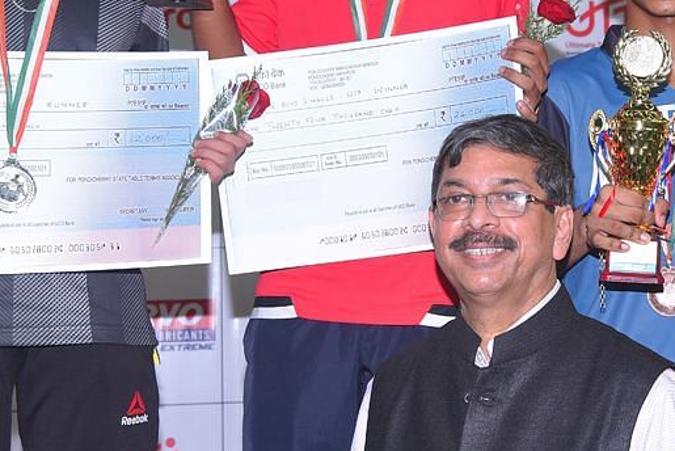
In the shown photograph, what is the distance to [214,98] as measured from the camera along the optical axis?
318 cm

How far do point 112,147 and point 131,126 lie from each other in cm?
6

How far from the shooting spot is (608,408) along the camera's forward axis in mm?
2269

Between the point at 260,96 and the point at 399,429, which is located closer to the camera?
the point at 399,429

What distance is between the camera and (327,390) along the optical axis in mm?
3121

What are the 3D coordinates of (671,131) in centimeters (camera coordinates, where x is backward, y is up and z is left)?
(-292, 19, -67)

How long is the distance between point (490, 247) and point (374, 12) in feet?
3.43

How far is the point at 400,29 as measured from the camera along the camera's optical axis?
328 centimetres

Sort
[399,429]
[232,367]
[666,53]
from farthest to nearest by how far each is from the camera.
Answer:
[232,367] > [666,53] > [399,429]

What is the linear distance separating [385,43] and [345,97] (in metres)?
0.15

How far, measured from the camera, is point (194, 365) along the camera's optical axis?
4.79 m

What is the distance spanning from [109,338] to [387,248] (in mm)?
605

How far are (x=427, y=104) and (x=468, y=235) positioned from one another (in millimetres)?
813

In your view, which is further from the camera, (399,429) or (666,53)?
(666,53)

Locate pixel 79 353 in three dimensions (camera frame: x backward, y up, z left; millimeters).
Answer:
(-3070, -257, 521)

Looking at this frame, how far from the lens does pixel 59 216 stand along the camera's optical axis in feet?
10.3

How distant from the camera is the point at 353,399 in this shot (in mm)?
3138

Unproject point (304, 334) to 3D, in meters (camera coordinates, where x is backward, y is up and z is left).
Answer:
(-3.17, -0.23, 0.07)

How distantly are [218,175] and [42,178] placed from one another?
0.37 meters

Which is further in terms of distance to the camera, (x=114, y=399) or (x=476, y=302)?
(x=114, y=399)

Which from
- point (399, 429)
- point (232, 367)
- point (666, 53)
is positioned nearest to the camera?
point (399, 429)

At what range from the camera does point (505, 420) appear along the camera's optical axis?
2.34 m

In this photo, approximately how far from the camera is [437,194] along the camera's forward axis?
2.49 meters
